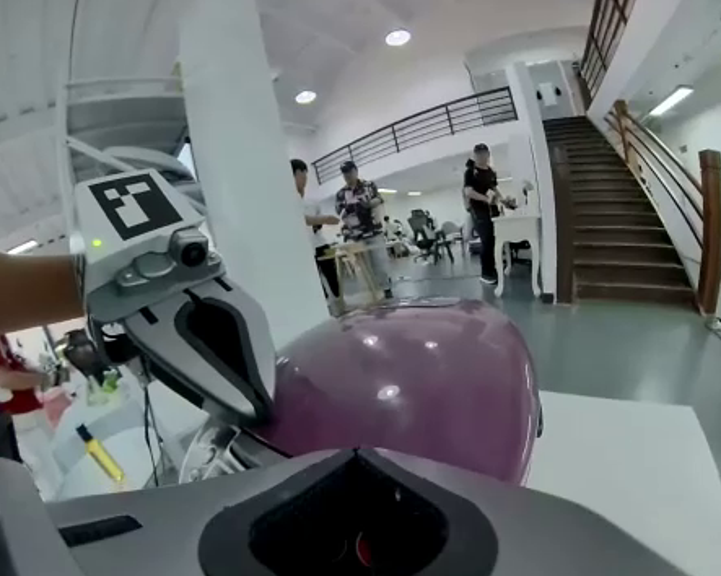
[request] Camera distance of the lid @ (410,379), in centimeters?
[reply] Roughly 13.8 cm
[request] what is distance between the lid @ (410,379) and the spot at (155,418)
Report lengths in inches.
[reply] Roughly 37.1 in
